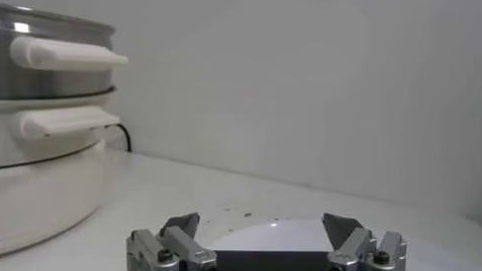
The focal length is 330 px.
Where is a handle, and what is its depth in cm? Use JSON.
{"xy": [40, 54], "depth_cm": 24.7}
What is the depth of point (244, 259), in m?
0.17
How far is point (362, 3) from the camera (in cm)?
48.8
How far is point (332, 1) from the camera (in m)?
0.50
